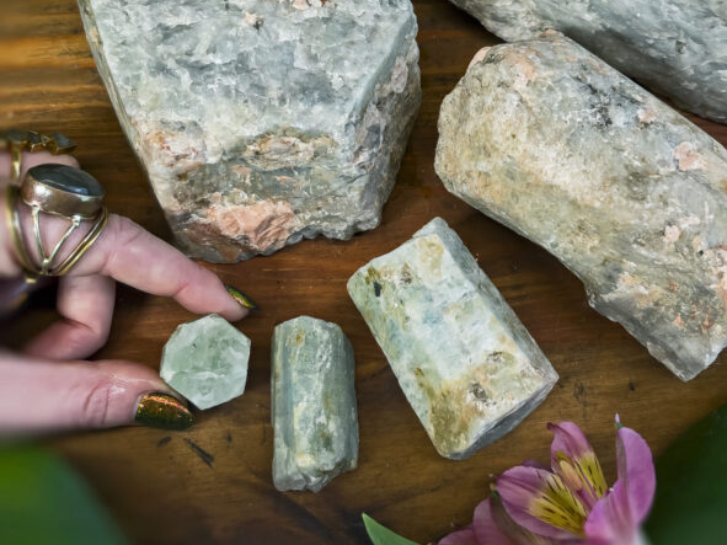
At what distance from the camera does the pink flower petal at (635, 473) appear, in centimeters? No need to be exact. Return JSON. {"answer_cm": 34}
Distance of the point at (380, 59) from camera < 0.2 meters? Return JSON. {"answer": false}
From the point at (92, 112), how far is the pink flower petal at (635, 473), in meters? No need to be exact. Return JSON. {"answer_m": 0.27}
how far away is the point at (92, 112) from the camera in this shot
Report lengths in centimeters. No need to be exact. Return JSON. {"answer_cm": 50}
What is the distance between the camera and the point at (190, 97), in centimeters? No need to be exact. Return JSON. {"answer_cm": 43}
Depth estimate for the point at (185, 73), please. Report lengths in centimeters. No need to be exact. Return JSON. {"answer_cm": 44}
